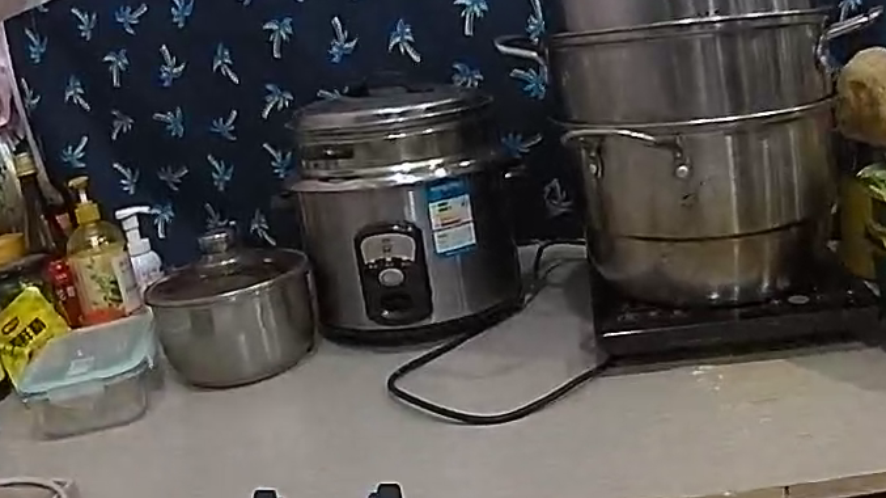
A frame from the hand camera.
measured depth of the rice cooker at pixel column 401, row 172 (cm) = 82
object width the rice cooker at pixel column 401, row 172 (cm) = 23
